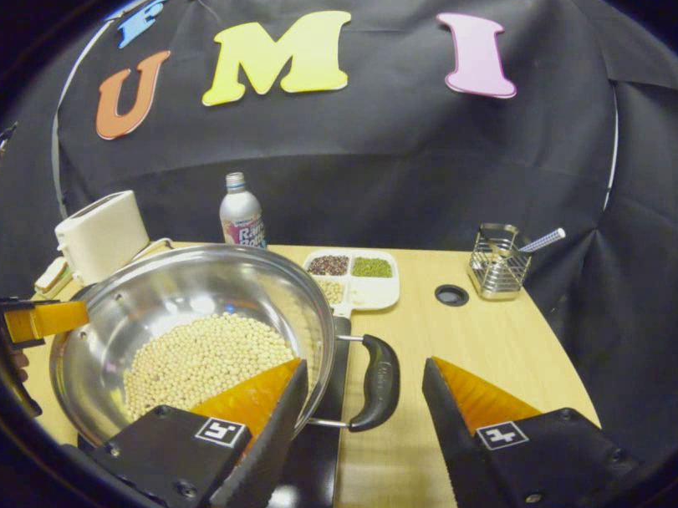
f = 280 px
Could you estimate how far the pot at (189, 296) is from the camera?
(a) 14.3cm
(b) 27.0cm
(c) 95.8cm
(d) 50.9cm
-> b
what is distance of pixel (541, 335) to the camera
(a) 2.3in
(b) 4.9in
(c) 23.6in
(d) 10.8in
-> d
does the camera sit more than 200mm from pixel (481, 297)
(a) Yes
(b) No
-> a
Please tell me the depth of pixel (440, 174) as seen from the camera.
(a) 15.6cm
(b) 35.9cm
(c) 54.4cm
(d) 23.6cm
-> c
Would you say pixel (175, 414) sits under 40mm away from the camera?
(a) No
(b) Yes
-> a
